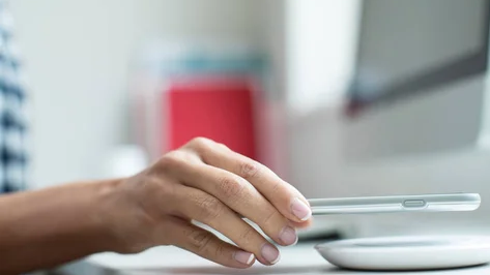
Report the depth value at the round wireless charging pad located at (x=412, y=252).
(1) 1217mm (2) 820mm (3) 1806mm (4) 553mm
4

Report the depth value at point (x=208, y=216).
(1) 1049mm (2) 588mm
2

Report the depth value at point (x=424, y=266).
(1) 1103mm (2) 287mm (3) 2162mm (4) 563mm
4

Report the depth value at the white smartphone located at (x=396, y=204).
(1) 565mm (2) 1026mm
1

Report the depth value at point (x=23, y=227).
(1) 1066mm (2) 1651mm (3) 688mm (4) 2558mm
3

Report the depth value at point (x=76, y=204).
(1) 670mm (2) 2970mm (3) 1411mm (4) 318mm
1

